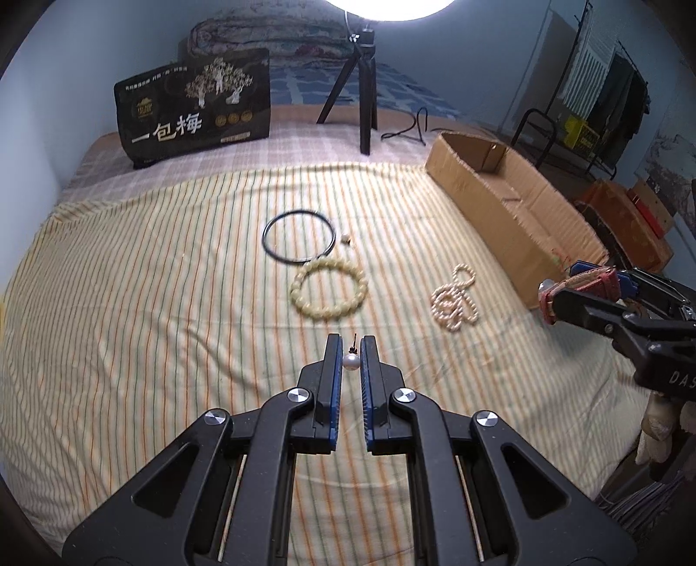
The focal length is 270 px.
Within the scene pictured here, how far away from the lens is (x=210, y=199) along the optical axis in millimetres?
259

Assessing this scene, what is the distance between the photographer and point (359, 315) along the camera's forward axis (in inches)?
8.21

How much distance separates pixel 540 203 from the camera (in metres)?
0.331

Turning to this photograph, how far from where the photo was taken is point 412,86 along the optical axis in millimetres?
857

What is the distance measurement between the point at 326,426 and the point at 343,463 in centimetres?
11.0

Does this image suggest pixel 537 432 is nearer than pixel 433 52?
Yes

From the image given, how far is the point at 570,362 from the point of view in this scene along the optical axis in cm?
20.5

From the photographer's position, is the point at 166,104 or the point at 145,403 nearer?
the point at 145,403

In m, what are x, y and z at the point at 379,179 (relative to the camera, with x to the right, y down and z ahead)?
(0.038, -0.120, 0.322)

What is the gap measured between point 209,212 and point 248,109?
0.187m

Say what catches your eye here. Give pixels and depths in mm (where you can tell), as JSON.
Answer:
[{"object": "tripod", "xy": [366, 87], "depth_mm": 325}, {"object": "small white pearl pendant", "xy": [350, 362], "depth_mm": 118}, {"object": "black printed bag", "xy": [196, 105], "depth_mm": 277}, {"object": "pale bead bracelet", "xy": [329, 292]}, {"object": "pink pearl necklace", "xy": [455, 301]}]

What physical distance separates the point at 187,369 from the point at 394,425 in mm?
162

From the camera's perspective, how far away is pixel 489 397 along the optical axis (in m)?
0.180

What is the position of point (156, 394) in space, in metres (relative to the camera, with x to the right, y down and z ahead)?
(-0.138, 0.086, 0.142)

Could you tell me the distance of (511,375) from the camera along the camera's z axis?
0.193 m

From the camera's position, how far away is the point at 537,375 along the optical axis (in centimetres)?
19.4

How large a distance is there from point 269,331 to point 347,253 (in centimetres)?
10.0
